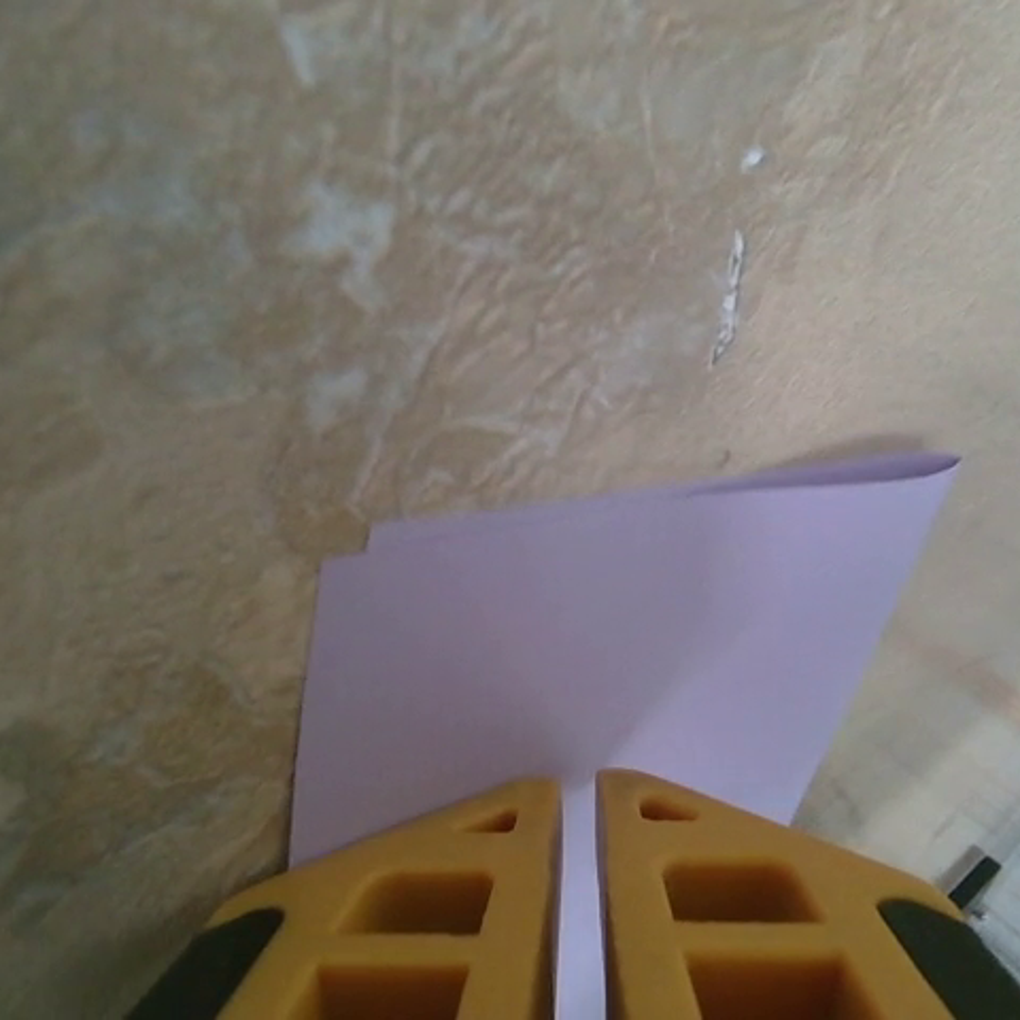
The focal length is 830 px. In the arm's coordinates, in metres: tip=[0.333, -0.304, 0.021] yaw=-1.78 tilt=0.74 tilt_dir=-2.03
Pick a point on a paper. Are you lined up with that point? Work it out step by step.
Paper: pixel (681, 636)
Where the gripper would land, going straight down: (554, 789)
Gap right in the image ≈ 0.017 m
Gap up in the image ≈ 0.015 m
Image right, in the arm's axes = (cos(yaw), sin(yaw)) = (cos(-1.78), sin(-1.78)) = (-0.208, -0.978)
Image up, in the arm's axes = (-sin(yaw), cos(yaw)) = (0.978, -0.208)
Move = gap right * image right + gap up * image up = 0.017 * (-0.208, -0.978) + 0.015 * (0.978, -0.208) = (0.011, -0.020) m
New position = tip + move = (0.333, -0.304) + (0.011, -0.020) = (0.344, -0.324) m
Length of the move = sqrt(0.011^2 + (-0.020)^2) = 0.023 m
Lined up (within 0.02 m)? 0.023 >= 0.02, so no
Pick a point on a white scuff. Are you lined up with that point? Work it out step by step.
White scuff: pixel (727, 334)
Where the gripper would land, going straight down: (554, 789)
Gap right in the image ≈ 0.020 m
Gap up in the image ≈ 0.051 m
Image right, in the arm's axes = (cos(yaw), sin(yaw)) = (cos(-1.78), sin(-1.78)) = (-0.208, -0.978)
Image up, in the arm's axes = (-sin(yaw), cos(yaw)) = (0.978, -0.208)
Move = gap right * image right + gap up * image up = 0.020 * (-0.208, -0.978) + 0.051 * (0.978, -0.208) = (0.046, -0.030) m
New position = tip + move = (0.333, -0.304) + (0.046, -0.030) = (0.379, -0.334) m
Length of the move = sqrt(0.046^2 + (-0.030)^2) = 0.055 m
Lined up (within 0.02 m)? 0.055 >= 0.02, so no
